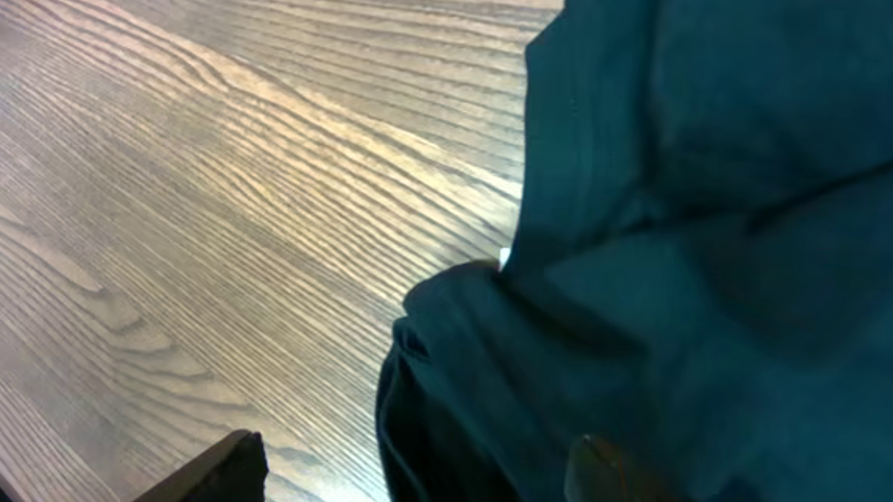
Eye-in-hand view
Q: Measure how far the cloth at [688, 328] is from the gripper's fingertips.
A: About 4.5 in.
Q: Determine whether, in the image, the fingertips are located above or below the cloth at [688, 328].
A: Below.
